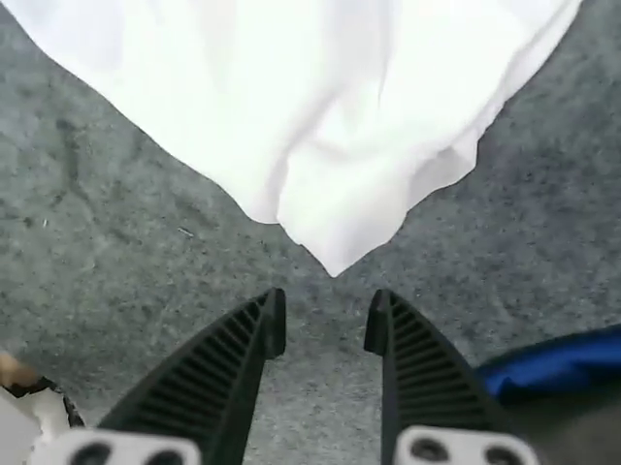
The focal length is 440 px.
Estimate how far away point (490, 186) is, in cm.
17.8
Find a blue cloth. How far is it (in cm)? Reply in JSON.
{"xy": [553, 364], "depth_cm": 20.3}
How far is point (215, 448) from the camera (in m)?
0.077
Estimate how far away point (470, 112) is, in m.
0.163
